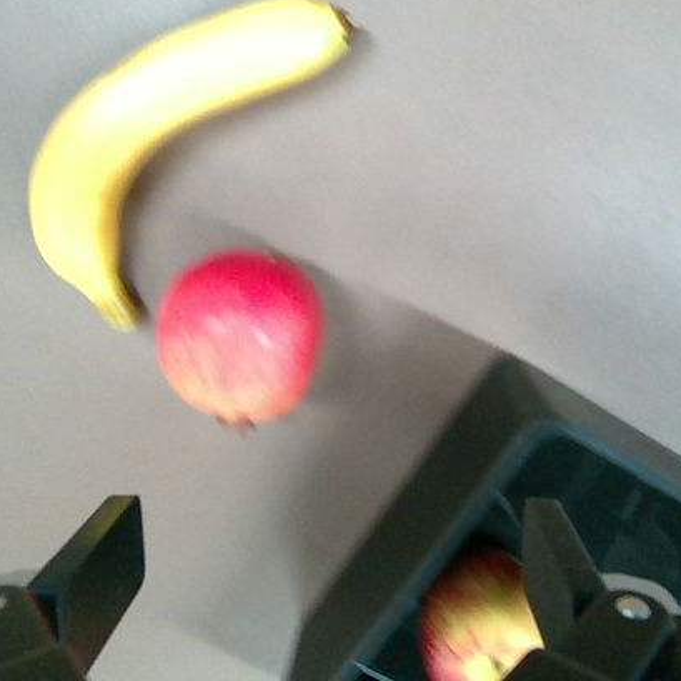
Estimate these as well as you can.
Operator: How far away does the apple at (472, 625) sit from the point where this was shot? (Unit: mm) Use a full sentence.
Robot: The depth of the apple at (472, 625) is 322 millimetres.
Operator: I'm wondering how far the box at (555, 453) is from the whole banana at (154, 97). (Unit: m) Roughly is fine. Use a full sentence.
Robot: distance from the whole banana at (154, 97) to the box at (555, 453) is roughly 0.27 metres
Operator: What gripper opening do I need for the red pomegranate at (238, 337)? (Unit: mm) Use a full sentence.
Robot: The red pomegranate at (238, 337) is approximately 74 millimetres in width.
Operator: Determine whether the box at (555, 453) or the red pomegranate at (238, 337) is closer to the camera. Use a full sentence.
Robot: For the box at (555, 453) versus the red pomegranate at (238, 337), closer to the camera is the red pomegranate.
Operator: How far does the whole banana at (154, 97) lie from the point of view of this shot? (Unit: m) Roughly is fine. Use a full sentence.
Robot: Relative to the camera, the whole banana at (154, 97) sits at a depth of 0.28 metres.
